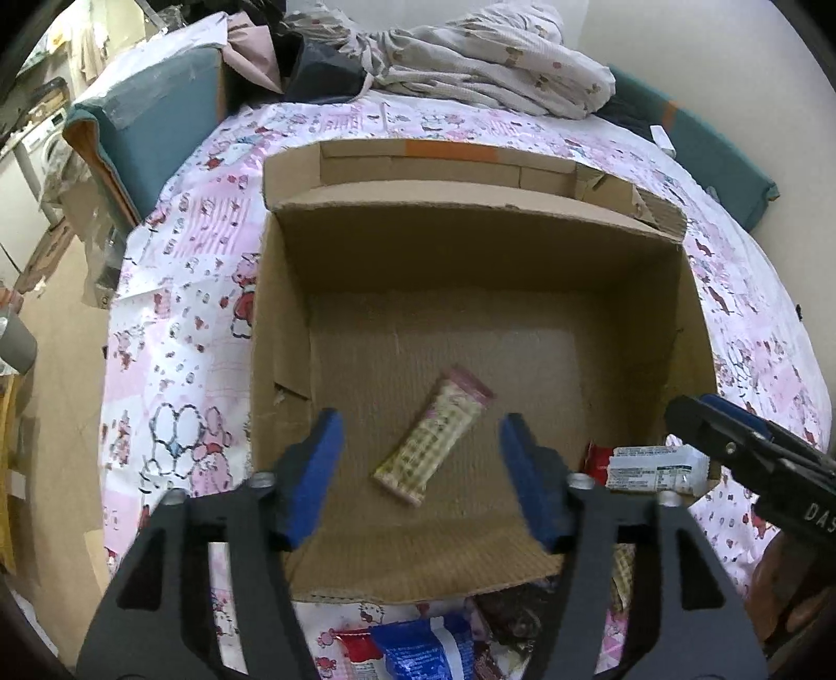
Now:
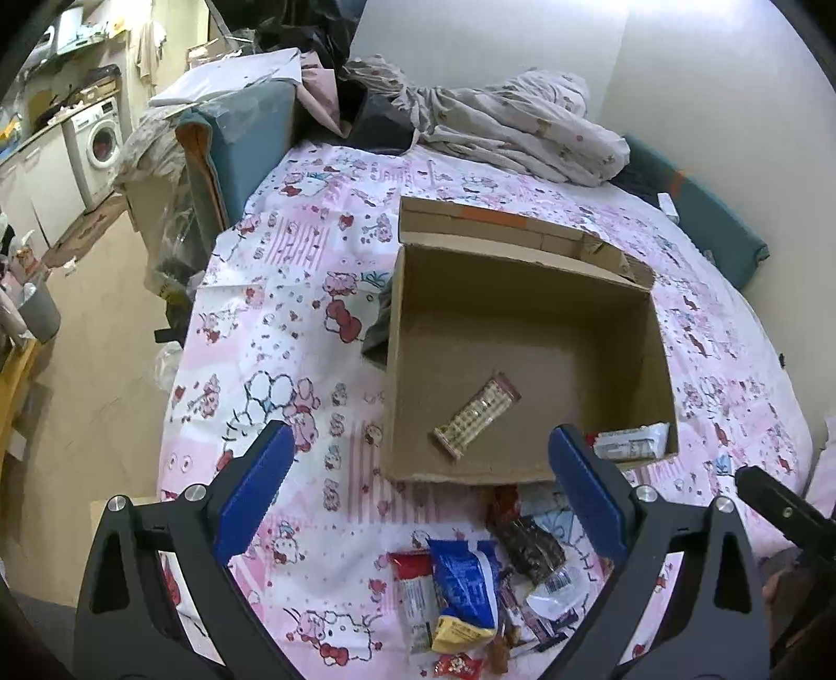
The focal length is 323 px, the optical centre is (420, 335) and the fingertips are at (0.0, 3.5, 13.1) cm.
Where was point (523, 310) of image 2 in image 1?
[494, 277]
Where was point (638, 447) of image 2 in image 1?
[669, 477]
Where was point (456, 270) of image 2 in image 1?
[367, 229]
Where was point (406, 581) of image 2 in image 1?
[356, 663]
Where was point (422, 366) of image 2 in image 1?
[348, 377]
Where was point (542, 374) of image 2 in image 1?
[527, 367]
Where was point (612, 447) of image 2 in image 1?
[633, 474]
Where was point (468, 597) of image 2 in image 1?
out of view
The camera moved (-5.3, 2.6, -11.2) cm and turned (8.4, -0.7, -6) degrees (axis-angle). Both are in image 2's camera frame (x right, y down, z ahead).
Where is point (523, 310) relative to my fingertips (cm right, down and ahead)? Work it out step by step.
Same point in image 1: (494, 277)
Lens distortion: small
Corrected for the turn = (494, 277) rotated by (-8.4, 0.7, 6) degrees = (500, 333)
Parallax in x = 500 - 523 = -23 px
Pixels from centre = 500 - 420 = 80 px
Depth = (focal length * move right - pixels from centre * move ahead) / parallax = (323 * (-5.3) - 80 * (-11.2)) / (-23) = (-1711.9 - (-896)) / (-23) = -815.9 / (-23) = 35.5 cm
Right of the camera ~ 11.8 cm
Down from the camera ~ -2.8 cm
Offset = (right, down, depth) - fingertips = (11.8, -2.8, 35.5) - (0.0, 3.5, 13.1) = (11.8, -6.3, 22.4) cm
Is that point where the fingertips would close? no
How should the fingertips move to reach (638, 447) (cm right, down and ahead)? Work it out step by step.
Same point in image 1: (669, 477)
Lens distortion: too large to triangulate
Depth ~ 24.9 cm
Right of the camera ~ 21.4 cm
Down from the camera ~ 11.0 cm
Offset = (right, down, depth) - fingertips = (21.4, 11.0, 24.9) - (0.0, 3.5, 13.1) = (21.4, 7.5, 11.8) cm
Is that point where the fingertips would close? no
